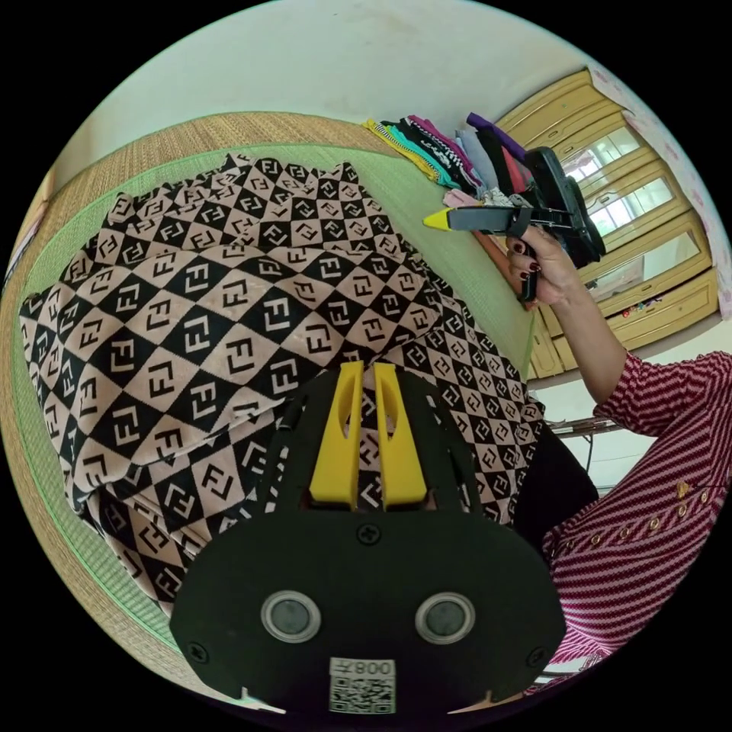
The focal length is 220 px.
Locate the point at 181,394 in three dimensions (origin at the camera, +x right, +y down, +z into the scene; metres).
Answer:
(-0.148, 0.016, 0.131)

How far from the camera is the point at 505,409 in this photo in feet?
1.060

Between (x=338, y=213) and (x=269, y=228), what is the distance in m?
0.121

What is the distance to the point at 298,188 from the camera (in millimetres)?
254

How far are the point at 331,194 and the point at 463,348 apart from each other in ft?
1.085

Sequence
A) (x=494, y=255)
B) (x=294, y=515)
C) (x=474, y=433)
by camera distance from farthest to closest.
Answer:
(x=494, y=255) → (x=474, y=433) → (x=294, y=515)

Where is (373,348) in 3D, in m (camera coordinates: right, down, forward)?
(0.003, -0.027, 0.229)

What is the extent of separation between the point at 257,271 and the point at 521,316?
2.236ft

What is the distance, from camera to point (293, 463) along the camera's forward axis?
0.231ft

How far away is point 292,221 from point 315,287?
0.390 ft

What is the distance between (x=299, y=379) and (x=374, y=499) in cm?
13.5

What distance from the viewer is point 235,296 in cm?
15.9

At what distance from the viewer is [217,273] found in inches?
6.03

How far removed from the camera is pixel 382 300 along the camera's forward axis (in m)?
0.240

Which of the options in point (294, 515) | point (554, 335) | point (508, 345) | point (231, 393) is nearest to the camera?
point (294, 515)

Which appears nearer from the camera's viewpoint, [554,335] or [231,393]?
[231,393]

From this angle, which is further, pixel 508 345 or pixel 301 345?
pixel 508 345

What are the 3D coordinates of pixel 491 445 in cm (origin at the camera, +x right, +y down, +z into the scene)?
(17.9, 10.6, 27.9)

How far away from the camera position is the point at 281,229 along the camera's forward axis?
8.63 inches

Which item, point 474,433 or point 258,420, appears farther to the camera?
point 474,433

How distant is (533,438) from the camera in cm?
33.6

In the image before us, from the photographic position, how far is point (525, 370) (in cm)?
44.4

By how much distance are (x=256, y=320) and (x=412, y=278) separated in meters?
0.200
